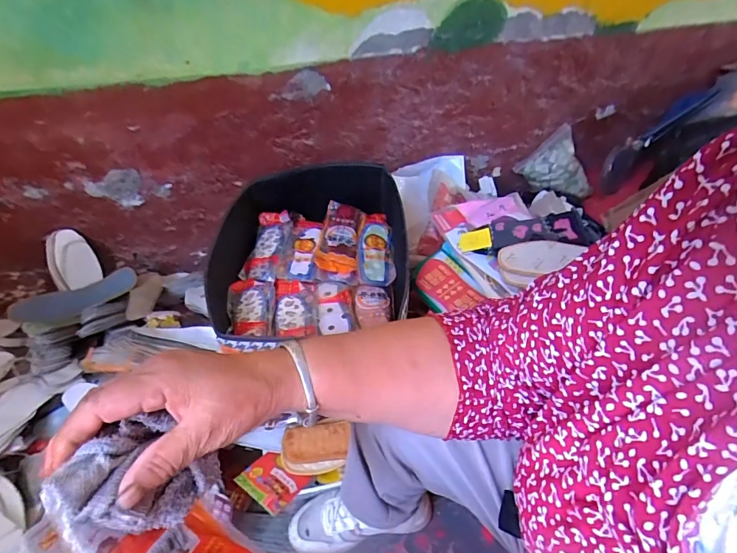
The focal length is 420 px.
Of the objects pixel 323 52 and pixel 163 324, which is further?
pixel 323 52

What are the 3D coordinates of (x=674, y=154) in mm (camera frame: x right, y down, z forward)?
(892, -356, 1219)

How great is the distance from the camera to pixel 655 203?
21.3cm

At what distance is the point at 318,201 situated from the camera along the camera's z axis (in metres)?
0.97

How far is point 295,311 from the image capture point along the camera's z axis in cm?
76.5

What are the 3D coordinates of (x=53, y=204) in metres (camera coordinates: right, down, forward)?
(-0.708, -0.162, 0.940)

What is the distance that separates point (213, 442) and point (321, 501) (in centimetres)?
56.0

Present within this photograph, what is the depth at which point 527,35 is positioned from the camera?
1063 millimetres

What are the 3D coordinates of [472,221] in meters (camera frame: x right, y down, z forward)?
(0.190, -0.101, 0.768)

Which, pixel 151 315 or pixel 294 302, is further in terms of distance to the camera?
pixel 151 315

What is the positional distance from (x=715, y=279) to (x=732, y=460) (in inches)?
2.97

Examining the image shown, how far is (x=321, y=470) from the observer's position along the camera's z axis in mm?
715

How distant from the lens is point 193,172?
40.09 inches

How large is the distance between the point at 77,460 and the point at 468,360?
0.869 feet

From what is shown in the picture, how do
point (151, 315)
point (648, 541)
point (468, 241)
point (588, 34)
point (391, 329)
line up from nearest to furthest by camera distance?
1. point (648, 541)
2. point (391, 329)
3. point (468, 241)
4. point (151, 315)
5. point (588, 34)

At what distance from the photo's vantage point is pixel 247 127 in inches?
39.46

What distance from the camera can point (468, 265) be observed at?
0.72 metres

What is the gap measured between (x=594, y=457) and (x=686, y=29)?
5.346 ft

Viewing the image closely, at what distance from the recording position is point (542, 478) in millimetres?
279

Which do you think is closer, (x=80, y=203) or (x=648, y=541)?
(x=648, y=541)

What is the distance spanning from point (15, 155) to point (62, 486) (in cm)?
90.1

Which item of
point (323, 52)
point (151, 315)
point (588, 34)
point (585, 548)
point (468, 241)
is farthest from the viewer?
point (588, 34)

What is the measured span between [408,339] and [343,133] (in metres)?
0.88
